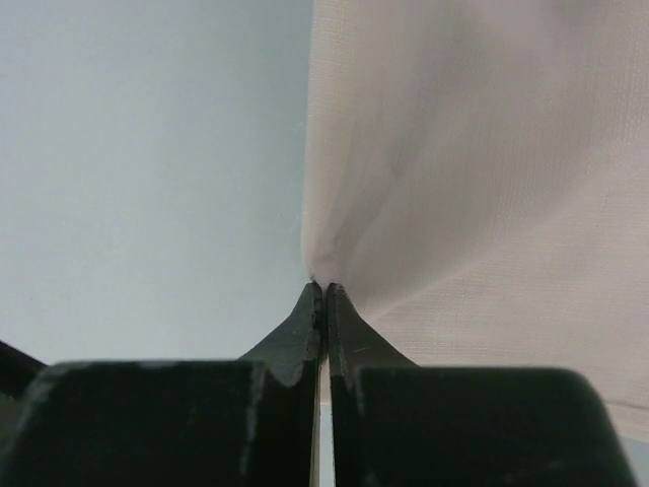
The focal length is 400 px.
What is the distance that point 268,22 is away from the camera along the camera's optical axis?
12.7 centimetres

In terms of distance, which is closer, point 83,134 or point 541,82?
point 541,82

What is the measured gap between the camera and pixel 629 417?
16.9 cm

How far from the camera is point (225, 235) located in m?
0.164

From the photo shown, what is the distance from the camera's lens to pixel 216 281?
0.175 metres

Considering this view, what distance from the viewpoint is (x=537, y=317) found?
16.1 cm

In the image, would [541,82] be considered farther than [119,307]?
No

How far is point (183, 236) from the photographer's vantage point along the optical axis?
0.552 feet

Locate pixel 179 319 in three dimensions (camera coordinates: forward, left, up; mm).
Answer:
(188, 71, -35)

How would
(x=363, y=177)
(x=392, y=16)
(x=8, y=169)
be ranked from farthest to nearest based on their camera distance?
(x=8, y=169) > (x=363, y=177) > (x=392, y=16)

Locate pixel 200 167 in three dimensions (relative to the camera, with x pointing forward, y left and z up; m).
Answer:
(0.153, 0.050, 0.030)

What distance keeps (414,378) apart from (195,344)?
179 millimetres

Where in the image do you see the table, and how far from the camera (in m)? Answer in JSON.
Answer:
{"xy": [153, 152], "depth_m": 0.154}

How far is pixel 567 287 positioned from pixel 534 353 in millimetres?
33

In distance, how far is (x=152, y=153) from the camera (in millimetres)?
155

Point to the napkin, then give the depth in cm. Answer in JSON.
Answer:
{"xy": [487, 183], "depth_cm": 14.2}

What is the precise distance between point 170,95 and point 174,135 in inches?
0.56

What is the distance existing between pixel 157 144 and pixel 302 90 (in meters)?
0.062

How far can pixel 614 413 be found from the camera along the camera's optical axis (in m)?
0.170
